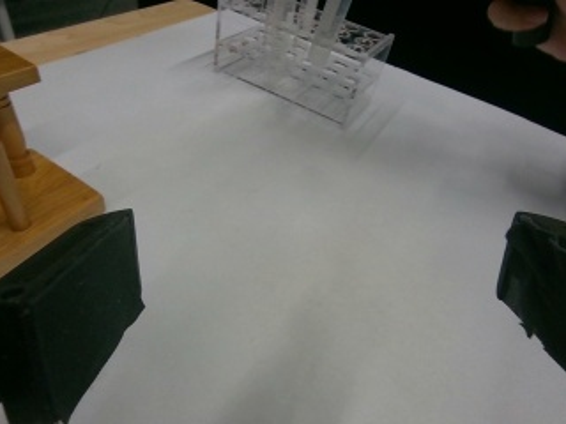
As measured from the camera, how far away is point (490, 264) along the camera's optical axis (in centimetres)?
27.7

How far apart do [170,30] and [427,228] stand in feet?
1.24

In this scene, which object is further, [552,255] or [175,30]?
[175,30]

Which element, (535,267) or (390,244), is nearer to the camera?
(535,267)

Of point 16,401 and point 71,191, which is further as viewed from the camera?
point 71,191

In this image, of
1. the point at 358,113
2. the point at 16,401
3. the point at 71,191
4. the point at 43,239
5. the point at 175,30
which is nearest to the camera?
the point at 16,401

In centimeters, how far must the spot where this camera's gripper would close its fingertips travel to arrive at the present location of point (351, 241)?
16.0

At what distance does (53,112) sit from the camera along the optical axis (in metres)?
0.31

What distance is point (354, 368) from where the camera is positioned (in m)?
0.20

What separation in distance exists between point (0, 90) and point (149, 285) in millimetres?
121

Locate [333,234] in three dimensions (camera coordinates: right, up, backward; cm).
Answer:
(3.5, -1.5, -26.9)

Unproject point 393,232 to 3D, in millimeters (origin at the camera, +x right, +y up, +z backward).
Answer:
(81, -15, -281)

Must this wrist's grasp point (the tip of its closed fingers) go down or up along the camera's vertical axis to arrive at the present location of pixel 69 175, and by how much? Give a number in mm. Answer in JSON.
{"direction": "up", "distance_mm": 29}

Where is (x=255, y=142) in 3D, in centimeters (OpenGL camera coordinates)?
(-2.3, 6.0, -32.8)

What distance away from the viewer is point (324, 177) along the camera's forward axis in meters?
0.31

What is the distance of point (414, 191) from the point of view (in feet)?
1.06

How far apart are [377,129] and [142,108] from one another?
8.75 inches

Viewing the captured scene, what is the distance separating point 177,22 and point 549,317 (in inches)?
22.52

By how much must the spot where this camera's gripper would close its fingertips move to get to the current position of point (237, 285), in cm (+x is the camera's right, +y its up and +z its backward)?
(-3.7, -3.6, -11.2)

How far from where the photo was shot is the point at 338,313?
22.4 centimetres

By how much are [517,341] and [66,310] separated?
0.25 meters

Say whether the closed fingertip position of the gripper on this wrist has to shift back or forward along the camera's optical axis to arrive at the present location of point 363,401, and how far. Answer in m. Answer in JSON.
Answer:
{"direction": "forward", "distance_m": 0.077}

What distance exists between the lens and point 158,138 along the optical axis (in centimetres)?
30.7

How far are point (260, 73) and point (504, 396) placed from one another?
352mm

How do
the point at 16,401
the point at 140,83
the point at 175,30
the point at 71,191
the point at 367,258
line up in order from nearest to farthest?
the point at 16,401, the point at 71,191, the point at 367,258, the point at 140,83, the point at 175,30

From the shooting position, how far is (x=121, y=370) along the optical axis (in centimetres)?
17.9

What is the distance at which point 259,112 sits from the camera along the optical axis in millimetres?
363
